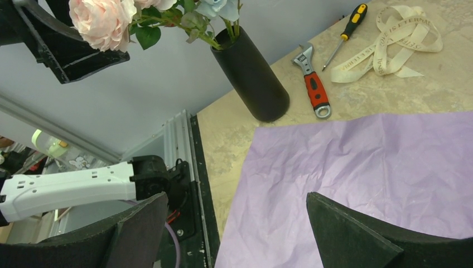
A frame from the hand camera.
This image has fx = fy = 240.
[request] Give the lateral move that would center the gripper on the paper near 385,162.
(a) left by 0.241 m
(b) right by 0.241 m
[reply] b
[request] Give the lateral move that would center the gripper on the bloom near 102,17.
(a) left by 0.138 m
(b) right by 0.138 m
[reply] a
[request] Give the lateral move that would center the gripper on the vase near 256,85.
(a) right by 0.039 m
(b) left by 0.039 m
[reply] a
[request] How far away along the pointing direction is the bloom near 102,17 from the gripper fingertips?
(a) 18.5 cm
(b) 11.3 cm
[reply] a
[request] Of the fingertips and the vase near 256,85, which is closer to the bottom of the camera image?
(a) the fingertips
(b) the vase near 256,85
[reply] a
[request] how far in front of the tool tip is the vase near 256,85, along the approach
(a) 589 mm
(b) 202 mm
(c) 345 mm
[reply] c
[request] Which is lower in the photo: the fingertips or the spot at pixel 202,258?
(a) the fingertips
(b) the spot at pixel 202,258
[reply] b
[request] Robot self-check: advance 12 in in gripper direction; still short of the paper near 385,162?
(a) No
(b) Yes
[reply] a
